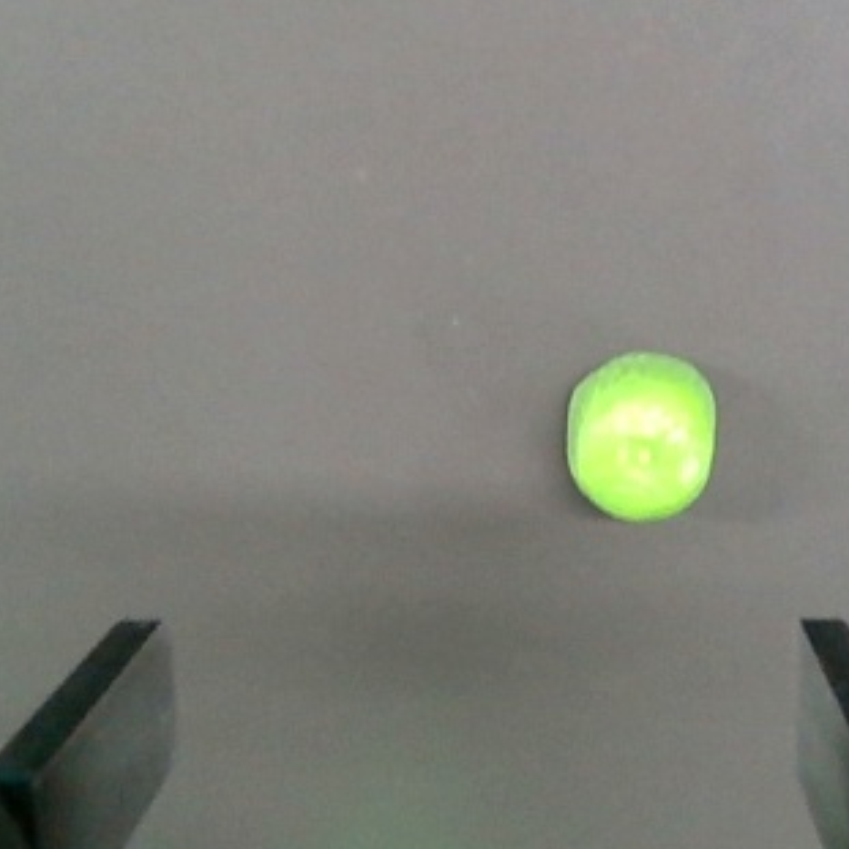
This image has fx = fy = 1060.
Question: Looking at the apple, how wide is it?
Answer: About 6.7 centimetres.

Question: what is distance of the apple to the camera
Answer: I'd estimate 45.9 centimetres.

